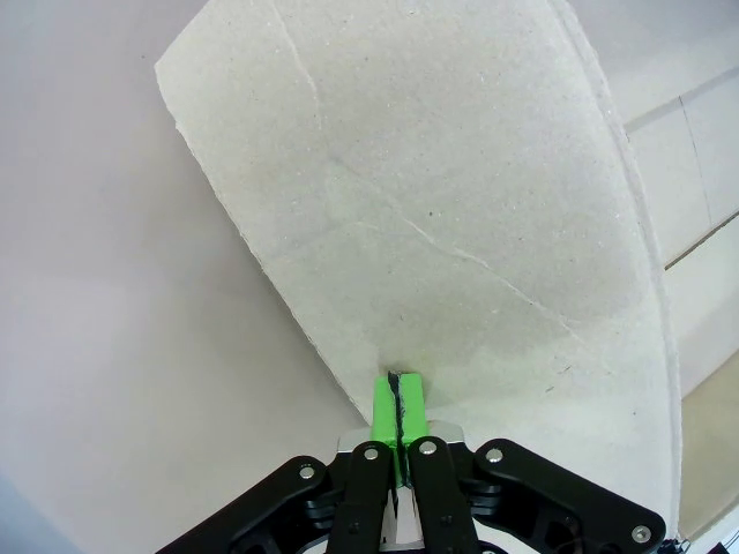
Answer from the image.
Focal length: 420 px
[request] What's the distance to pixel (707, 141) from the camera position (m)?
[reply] ~0.190 meters
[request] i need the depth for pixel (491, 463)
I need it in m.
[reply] ~0.094 meters
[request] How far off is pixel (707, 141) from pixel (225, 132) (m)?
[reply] ~0.272 meters
